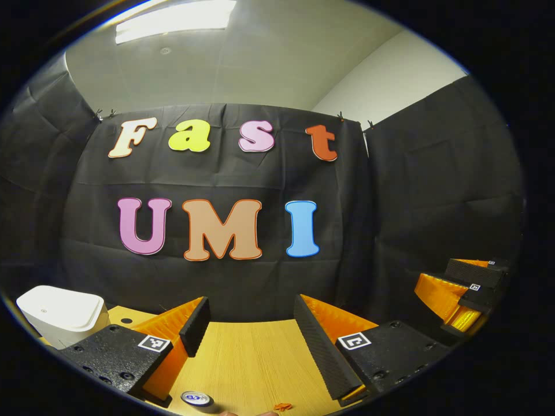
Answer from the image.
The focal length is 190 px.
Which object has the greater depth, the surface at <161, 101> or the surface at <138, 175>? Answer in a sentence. I'd go with the surface at <161, 101>.
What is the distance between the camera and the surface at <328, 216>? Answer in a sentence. It's 85.1 cm away.
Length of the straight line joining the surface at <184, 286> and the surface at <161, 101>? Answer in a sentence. It's about 219.6 cm.
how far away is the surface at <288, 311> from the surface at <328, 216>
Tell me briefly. roughly 55.7 cm
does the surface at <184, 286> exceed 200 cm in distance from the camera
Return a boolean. False
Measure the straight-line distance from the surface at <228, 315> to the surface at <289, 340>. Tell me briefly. Just about 34.2 cm.
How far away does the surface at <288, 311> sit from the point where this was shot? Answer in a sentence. It's about 76.3 cm away.
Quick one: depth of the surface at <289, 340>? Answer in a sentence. The surface at <289, 340> sits about 51.9 cm away.
